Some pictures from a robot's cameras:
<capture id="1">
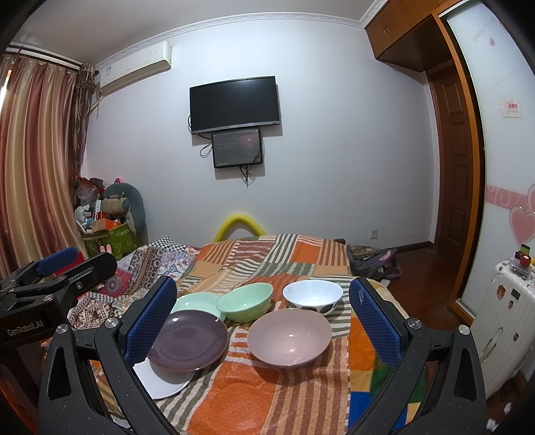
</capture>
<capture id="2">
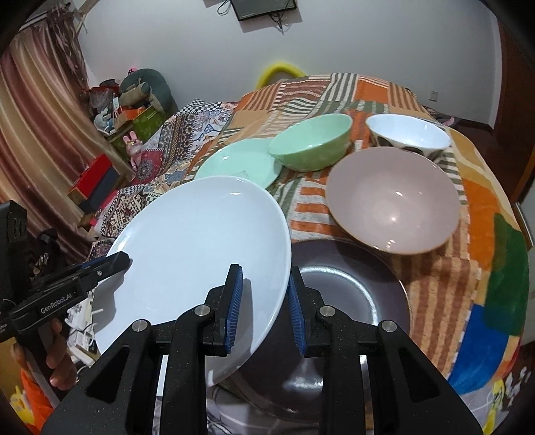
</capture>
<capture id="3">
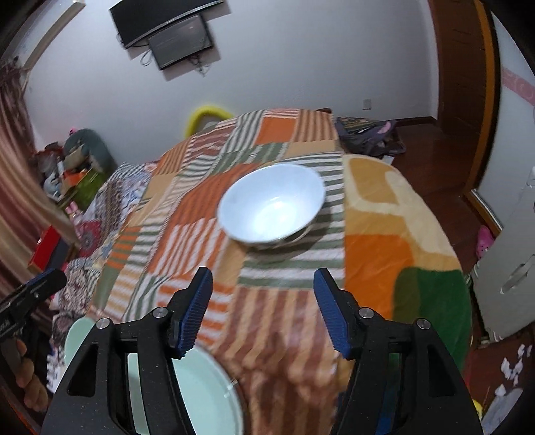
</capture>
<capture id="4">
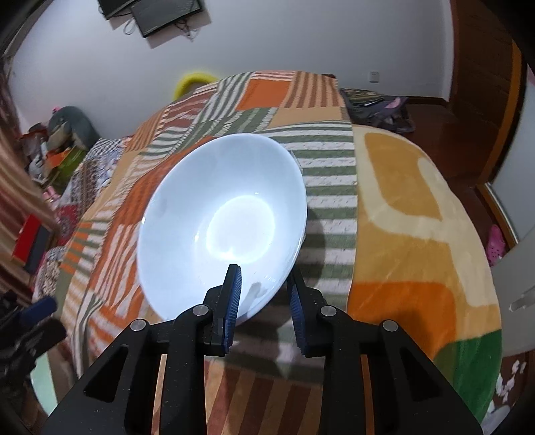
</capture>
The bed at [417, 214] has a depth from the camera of 15.3 cm.
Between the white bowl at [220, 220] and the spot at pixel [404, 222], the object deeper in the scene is the white bowl at [220, 220].
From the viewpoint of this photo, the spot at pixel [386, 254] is 13.7 cm away.
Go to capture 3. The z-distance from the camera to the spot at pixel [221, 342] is 20.0 cm.
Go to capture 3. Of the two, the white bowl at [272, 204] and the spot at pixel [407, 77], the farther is the spot at pixel [407, 77].
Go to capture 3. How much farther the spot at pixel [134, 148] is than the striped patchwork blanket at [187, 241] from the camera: 107.8 cm.
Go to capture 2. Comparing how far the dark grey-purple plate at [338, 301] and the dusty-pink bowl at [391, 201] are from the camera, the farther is the dusty-pink bowl.
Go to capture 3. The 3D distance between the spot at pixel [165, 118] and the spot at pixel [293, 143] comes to 125.6 cm.
